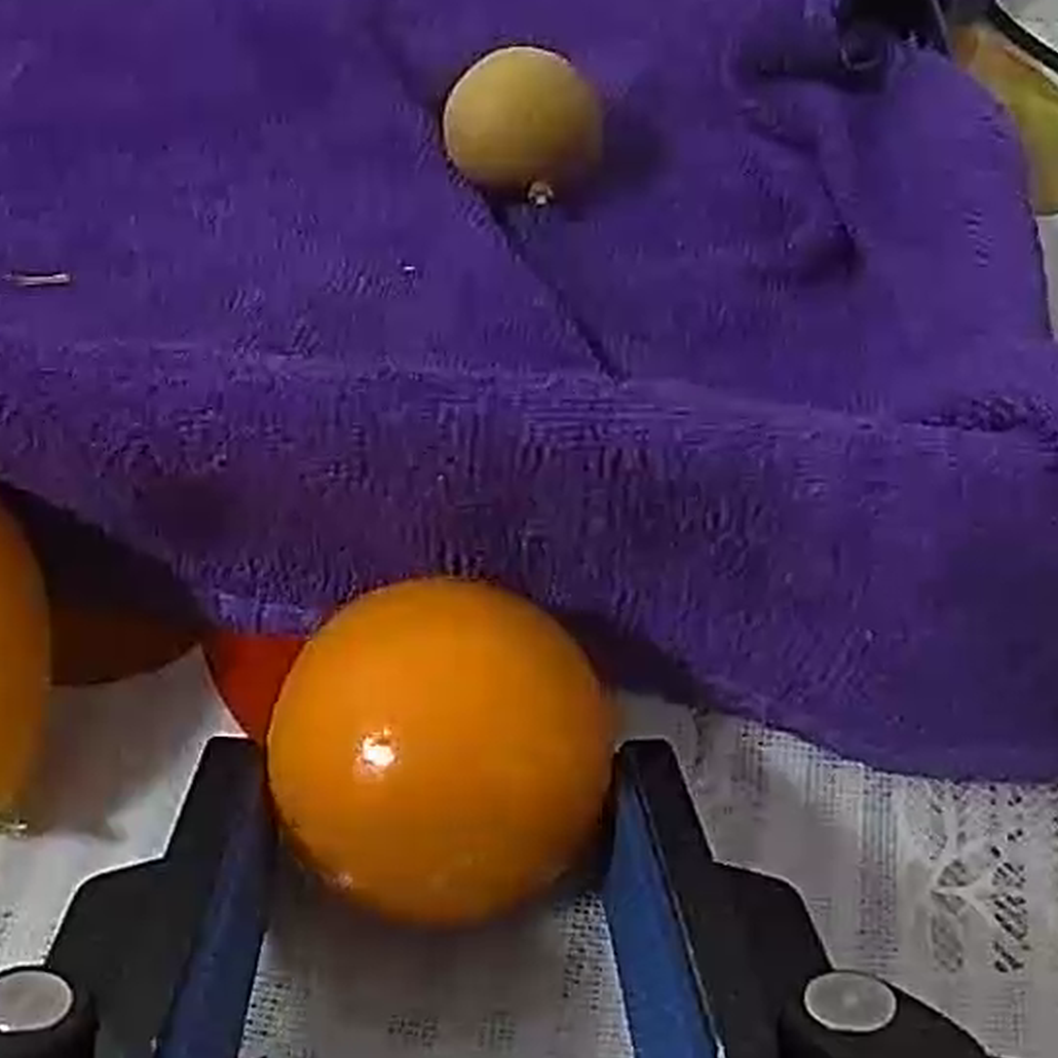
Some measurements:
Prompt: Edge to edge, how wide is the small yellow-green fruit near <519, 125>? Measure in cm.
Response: 2.3 centimeters

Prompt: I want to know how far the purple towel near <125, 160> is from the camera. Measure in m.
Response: 0.197 meters

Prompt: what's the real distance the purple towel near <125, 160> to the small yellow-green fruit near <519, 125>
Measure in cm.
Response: 6.9 centimeters

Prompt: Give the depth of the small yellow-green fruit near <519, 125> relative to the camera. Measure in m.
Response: 0.174 meters

